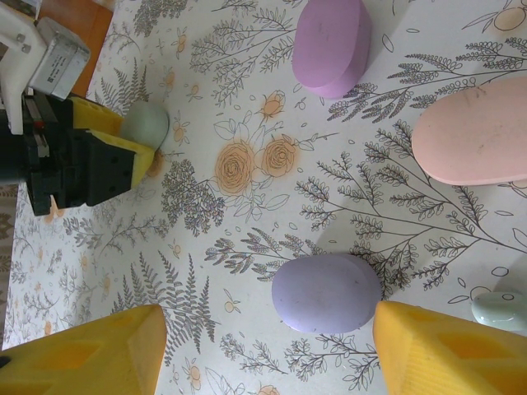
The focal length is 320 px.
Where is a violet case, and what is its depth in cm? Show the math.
Position in the image: (332, 43)
Edges: (293, 44), (368, 51)
Size in pixels = √((368 − 293)² + (51 − 44)²) = 75 px
Real size ≈ 4.4 cm
Distance = focal length × real size ÷ size in pixels = 320 × 4.4 ÷ 75 = 18.8 cm
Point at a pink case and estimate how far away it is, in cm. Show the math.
Position in the image: (473, 132)
Edges: (468, 89), (468, 185)
Size in pixels = 185 − 89 = 96 px
Real size ≈ 4.1 cm
Distance = focal length × real size ÷ size in pixels = 320 × 4.1 ÷ 96 = 13.7 cm
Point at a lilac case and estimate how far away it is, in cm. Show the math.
Position in the image: (327, 292)
Edges: (272, 300), (381, 288)
Size in pixels = √((381 − 272)² + (300 − 288)²) = 110 px
Real size ≈ 6.0 cm
Distance = focal length × real size ÷ size in pixels = 320 × 6.0 ÷ 110 = 17.5 cm
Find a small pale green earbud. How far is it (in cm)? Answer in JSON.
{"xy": [501, 309], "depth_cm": 13.9}
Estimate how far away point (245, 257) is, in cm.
23.2
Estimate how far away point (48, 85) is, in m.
0.212
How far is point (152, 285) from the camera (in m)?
0.296
